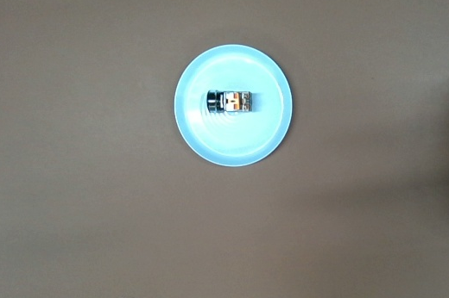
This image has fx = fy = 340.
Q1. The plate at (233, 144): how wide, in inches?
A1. 7.4

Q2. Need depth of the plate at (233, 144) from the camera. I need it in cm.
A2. 54.5

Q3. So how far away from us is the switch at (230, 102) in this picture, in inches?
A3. 19.9

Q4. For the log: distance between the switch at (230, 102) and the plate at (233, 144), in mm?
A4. 71

